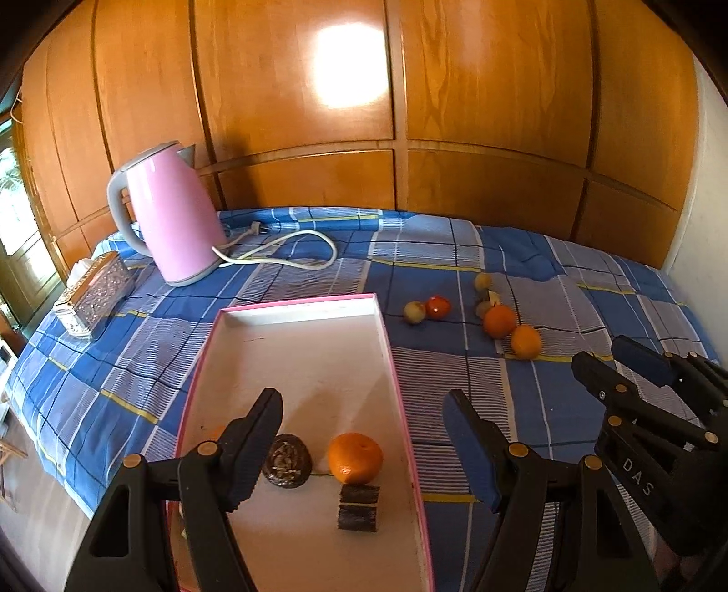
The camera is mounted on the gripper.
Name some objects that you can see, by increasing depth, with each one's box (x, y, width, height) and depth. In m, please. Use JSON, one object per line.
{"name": "white tray", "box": [170, 295, 264, 297], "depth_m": 0.280}
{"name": "red cherry tomato", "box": [425, 295, 26, 24], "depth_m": 0.314}
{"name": "pink electric kettle", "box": [107, 141, 119, 145], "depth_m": 0.360}

